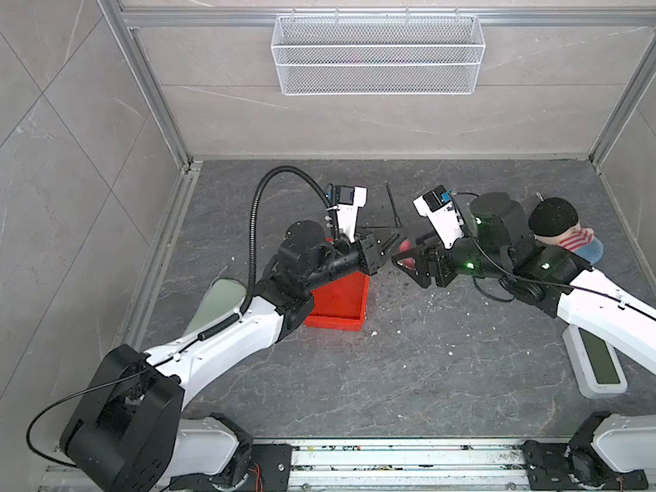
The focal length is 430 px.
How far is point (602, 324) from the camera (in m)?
0.507
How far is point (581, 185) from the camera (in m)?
1.180
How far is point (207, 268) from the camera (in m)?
1.013
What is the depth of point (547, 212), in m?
1.011
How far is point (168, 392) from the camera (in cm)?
42.5
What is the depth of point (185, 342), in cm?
49.4
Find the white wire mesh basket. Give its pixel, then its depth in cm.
(439, 58), 90.8 cm
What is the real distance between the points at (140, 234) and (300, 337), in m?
0.488
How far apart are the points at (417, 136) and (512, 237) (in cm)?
67.4
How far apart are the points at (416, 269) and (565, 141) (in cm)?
78.8
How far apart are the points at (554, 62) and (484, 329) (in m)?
0.648
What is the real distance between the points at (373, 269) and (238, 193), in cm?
60.5
